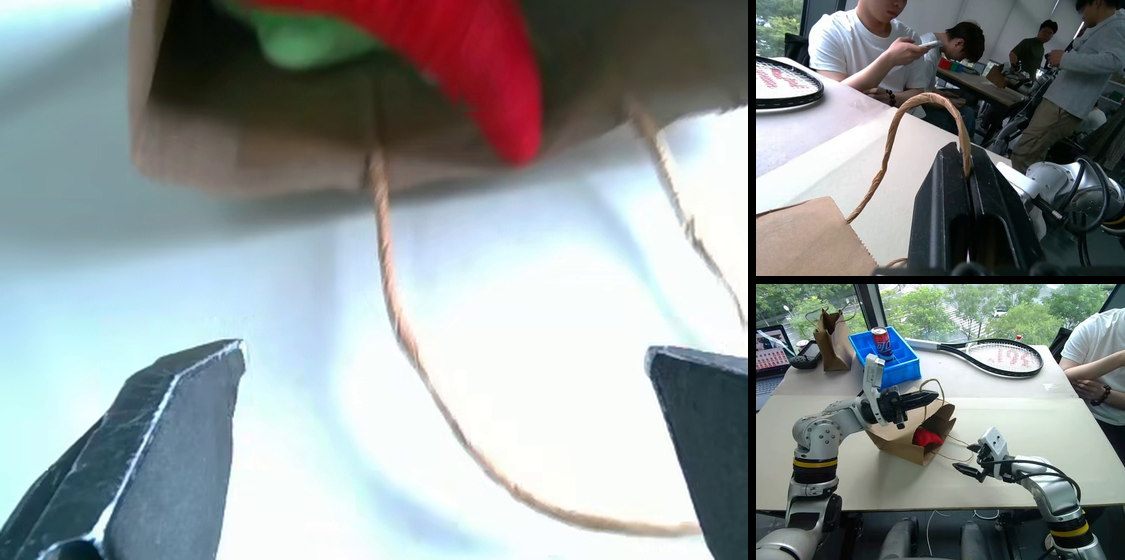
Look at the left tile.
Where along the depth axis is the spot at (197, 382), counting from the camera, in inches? 3.2 inches
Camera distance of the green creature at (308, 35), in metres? 0.164 metres
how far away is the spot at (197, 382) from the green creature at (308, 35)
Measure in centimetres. 11.2 centimetres
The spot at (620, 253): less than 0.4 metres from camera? yes
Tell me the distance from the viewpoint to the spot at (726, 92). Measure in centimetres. 16.5 centimetres
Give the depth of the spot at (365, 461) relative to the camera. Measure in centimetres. 15.1 centimetres
